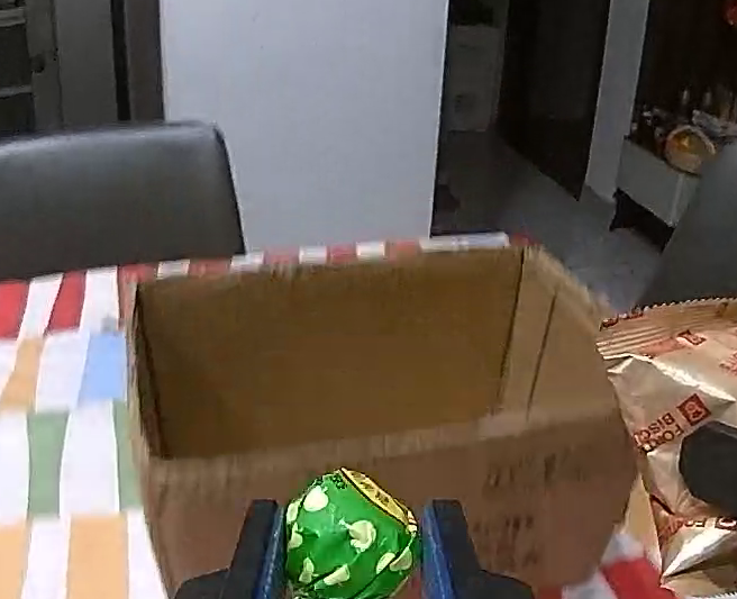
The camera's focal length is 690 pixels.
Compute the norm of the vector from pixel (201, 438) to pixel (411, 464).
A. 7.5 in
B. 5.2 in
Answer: A. 7.5 in
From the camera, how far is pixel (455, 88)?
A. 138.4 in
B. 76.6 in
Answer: A. 138.4 in
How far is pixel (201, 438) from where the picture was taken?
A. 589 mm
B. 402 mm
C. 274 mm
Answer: B. 402 mm
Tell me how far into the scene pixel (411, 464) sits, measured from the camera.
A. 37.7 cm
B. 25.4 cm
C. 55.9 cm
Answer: B. 25.4 cm
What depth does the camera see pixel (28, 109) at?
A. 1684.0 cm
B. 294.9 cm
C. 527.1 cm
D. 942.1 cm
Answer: B. 294.9 cm
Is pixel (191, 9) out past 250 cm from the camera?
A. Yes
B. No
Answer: B. No
